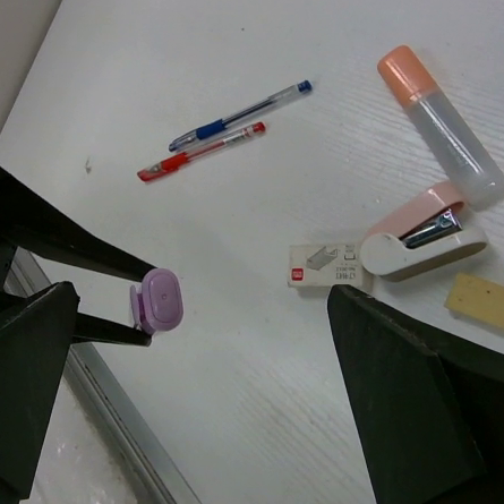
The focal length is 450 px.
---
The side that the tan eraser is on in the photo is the right.
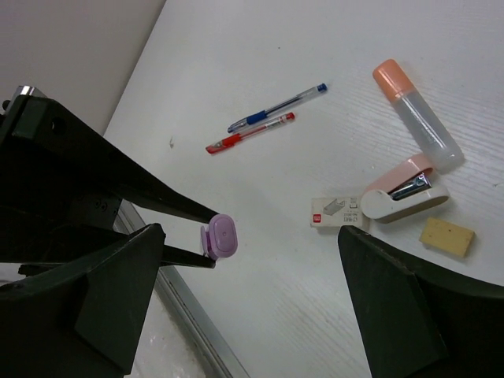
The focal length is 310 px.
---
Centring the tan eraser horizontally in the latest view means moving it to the left.
